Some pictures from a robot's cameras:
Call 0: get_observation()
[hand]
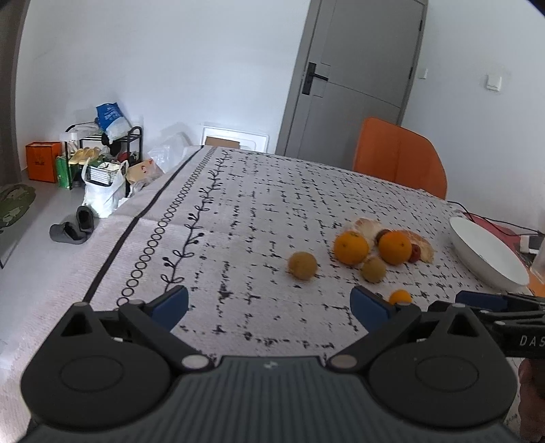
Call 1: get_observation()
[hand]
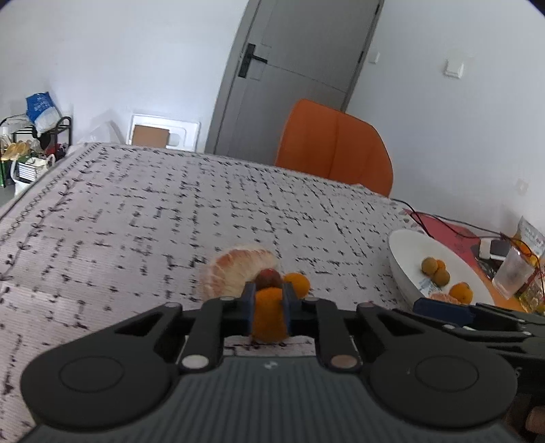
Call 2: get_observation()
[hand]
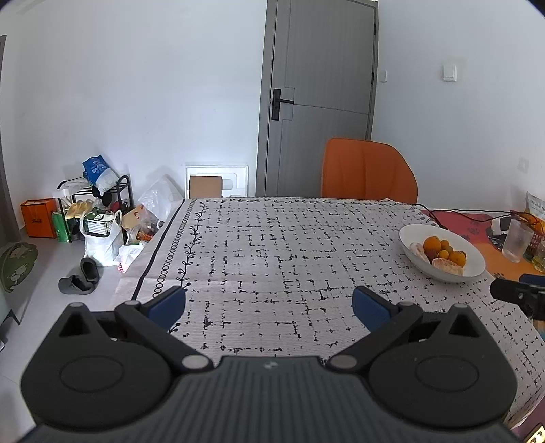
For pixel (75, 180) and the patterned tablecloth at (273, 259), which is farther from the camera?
pixel (75, 180)

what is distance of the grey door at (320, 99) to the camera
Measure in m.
1.677

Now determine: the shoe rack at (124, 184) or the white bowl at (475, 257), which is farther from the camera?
shoe rack

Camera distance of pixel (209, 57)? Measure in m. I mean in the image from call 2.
1.449

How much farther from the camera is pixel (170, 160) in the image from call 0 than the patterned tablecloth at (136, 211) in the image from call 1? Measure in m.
1.272

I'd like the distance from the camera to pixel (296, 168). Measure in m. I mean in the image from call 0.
0.516

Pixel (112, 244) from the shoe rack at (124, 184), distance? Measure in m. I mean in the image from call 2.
0.507

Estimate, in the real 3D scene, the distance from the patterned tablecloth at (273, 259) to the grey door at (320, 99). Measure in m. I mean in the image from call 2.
1.647

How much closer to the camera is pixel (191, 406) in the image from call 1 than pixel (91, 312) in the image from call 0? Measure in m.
0.030

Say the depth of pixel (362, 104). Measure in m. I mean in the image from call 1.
1.466

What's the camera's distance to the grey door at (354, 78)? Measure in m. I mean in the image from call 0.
1.486

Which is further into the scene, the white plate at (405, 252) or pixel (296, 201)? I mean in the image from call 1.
pixel (296, 201)

